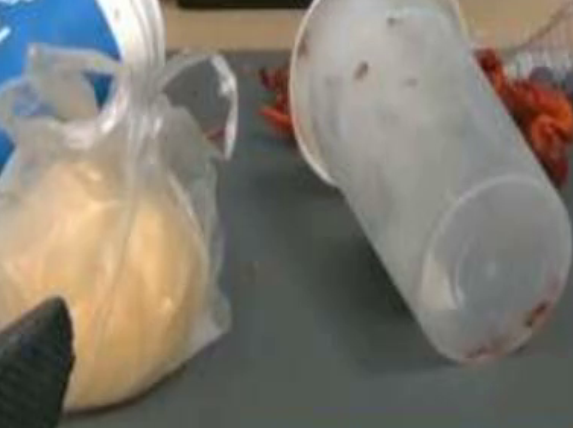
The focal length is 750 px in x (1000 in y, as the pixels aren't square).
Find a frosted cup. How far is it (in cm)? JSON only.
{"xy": [402, 123], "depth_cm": 26.7}
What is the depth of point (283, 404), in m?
0.24
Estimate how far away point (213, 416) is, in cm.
23.4
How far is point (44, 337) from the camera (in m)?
0.11
